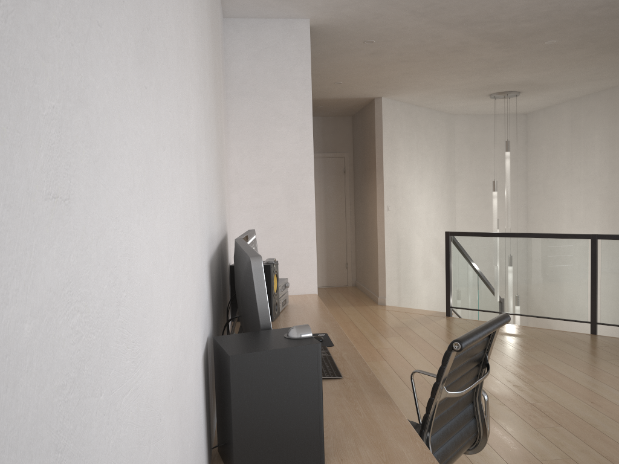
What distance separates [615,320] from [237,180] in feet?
13.0

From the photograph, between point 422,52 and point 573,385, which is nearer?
point 573,385

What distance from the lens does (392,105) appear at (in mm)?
7075

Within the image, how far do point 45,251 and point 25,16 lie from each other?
0.46 feet

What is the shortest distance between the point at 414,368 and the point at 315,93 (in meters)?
3.57

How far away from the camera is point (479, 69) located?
5487 millimetres

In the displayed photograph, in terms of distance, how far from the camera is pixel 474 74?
18.6ft

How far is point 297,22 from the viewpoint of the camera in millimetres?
3752

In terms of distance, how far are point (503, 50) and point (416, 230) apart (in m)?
3.32

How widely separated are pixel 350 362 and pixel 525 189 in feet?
24.6

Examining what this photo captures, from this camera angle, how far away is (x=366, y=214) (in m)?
7.66

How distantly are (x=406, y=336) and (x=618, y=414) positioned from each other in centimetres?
227

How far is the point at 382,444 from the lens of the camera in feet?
4.96

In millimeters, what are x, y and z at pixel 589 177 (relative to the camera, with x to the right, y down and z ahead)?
(3767, -727, 7207)

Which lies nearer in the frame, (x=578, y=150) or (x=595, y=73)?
(x=595, y=73)

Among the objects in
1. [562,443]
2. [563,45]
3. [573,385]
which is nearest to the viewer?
[562,443]

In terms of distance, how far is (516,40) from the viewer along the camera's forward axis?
4.47m

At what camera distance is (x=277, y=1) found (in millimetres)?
3411

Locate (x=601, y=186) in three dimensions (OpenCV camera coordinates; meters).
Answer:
(3.80, -0.59, 6.97)

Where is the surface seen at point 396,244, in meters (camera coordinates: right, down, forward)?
(1.18, 0.17, 7.23)

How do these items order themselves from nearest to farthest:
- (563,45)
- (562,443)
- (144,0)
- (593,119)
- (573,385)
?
(144,0) < (562,443) < (573,385) < (563,45) < (593,119)

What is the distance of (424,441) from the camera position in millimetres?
1749

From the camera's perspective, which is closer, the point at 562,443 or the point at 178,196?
the point at 178,196
